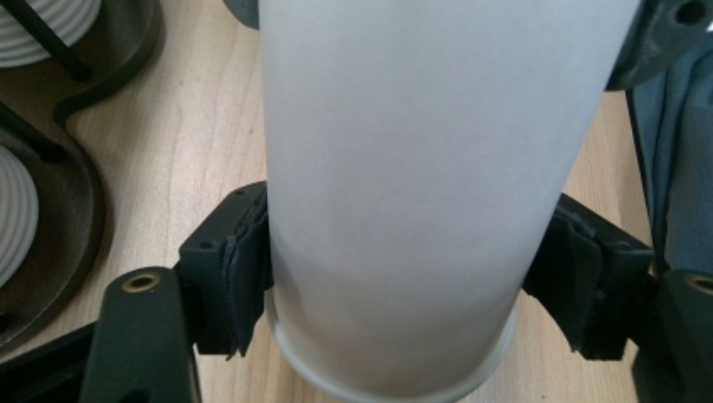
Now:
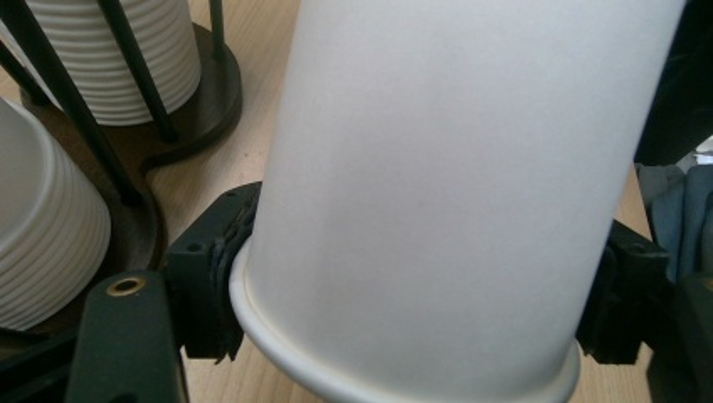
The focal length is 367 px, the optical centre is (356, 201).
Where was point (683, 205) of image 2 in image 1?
[666, 80]
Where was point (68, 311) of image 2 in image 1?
[11, 286]
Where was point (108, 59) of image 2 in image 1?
out of view
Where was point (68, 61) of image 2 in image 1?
out of view
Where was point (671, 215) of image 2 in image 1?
[653, 93]
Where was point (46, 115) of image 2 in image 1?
out of view
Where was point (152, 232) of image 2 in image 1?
[87, 188]
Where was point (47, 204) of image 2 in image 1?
out of view
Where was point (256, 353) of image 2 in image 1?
hidden
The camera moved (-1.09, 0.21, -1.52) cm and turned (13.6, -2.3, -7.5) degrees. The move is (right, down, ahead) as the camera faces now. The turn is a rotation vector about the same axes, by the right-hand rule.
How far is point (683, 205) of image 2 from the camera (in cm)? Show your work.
In image 1: (666, 80)
Lens distortion: small
Corrected for the turn = (666, 80) rotated by (-13.6, 2.3, 7.5) degrees = (688, 210)
Parallax in x = 688 − 683 = 5 px, too small to triangulate
Depth by eye ≈ 24.9 cm
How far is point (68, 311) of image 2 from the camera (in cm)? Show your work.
In image 1: (11, 286)
Lens distortion: small
Corrected for the turn = (11, 286) rotated by (-13.6, 2.3, 7.5) degrees = (1, 331)
Parallax in x = 1 − 68 = -67 px
Pixels from centre = 1 − 356 = -355 px
Depth = (focal length × move right − pixels from centre × move ahead) ÷ parallax = (367 × (-1.09) − (-355) × (-1.52)) ÷ (-67) = (-400.03 − 539.6) ÷ (-67) = -939.63 ÷ (-67) = 14.0 cm
